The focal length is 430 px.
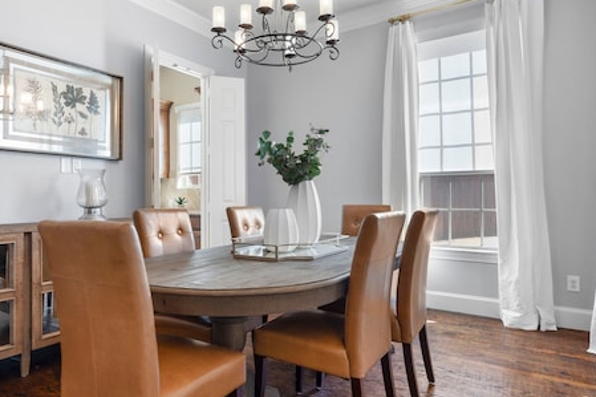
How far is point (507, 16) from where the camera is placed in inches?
141

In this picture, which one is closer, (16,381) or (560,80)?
(16,381)

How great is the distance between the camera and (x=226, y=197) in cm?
425

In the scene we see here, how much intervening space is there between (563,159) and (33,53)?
12.8 ft

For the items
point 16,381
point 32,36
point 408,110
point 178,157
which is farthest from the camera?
point 178,157

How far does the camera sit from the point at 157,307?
1383 mm

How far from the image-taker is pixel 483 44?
3.87m

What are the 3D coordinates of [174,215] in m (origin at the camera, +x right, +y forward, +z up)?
(-0.75, 2.53, -0.10)

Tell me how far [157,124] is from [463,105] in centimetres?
269

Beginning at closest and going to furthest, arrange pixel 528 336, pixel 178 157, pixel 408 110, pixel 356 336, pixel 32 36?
1. pixel 356 336
2. pixel 32 36
3. pixel 528 336
4. pixel 408 110
5. pixel 178 157

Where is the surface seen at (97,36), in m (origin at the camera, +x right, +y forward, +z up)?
(-1.57, 3.22, 1.27)

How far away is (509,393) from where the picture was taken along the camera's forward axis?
232 cm

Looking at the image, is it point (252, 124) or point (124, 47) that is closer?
point (124, 47)

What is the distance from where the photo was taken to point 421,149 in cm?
415

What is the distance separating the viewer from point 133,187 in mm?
3530

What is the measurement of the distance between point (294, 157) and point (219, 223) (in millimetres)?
2238

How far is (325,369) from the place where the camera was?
5.44 ft

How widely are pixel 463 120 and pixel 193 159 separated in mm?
3428

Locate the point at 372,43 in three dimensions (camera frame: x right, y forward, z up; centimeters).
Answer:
(70, 423, 149)

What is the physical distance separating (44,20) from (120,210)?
149cm

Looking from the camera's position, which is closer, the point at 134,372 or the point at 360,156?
the point at 134,372

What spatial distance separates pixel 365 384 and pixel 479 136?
8.14 ft

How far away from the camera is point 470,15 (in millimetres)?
3839
